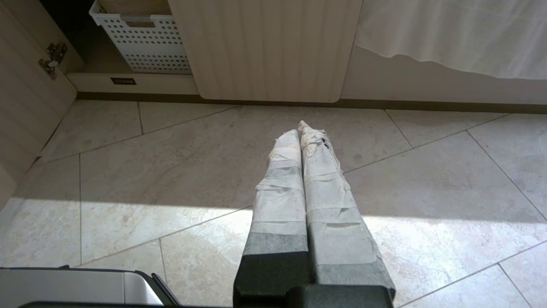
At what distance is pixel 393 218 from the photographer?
0.704 m

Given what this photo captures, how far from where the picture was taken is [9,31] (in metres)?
0.682

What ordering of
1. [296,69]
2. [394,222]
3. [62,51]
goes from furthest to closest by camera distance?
[62,51] > [296,69] > [394,222]

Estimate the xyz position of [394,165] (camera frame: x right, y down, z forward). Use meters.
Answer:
(0.324, 0.033, 0.780)

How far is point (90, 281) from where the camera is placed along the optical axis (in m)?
0.468

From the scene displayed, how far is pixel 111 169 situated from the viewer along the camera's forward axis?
0.811 meters

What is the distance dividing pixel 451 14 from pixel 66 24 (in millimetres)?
1137

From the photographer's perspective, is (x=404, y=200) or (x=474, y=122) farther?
(x=474, y=122)

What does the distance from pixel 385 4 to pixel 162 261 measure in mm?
746

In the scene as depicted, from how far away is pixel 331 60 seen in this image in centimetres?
71.8

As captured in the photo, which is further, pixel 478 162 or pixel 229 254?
pixel 478 162

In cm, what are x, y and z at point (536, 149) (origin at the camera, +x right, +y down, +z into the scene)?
(72.5, -1.2, 78.8)

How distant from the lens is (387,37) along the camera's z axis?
25.65 inches

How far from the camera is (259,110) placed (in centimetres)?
90.3

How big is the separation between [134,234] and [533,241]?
0.946 metres

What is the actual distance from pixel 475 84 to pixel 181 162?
823mm

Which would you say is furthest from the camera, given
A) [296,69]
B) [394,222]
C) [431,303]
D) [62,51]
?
[62,51]

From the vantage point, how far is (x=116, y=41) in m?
0.808

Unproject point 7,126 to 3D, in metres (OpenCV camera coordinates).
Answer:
(-0.642, -0.067, 0.699)

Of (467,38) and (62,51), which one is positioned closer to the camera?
(467,38)

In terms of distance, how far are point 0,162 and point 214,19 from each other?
612 mm

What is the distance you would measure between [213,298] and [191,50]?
580 millimetres

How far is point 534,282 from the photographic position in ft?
2.038
